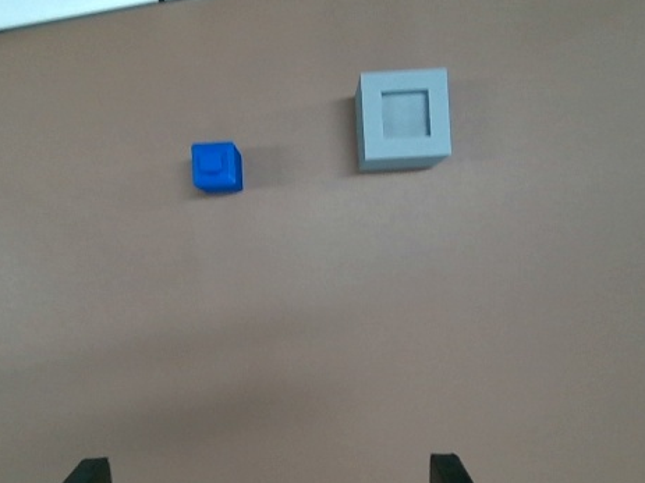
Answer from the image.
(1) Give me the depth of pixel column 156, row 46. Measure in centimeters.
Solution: 64.3
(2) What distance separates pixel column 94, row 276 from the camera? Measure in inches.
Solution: 24.9
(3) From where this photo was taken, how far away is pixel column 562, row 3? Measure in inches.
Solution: 25.8
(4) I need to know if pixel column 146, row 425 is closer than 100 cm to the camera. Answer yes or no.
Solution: Yes
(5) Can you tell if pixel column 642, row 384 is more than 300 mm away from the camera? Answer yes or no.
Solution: Yes
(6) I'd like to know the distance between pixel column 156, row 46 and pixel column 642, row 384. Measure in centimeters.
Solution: 70.8
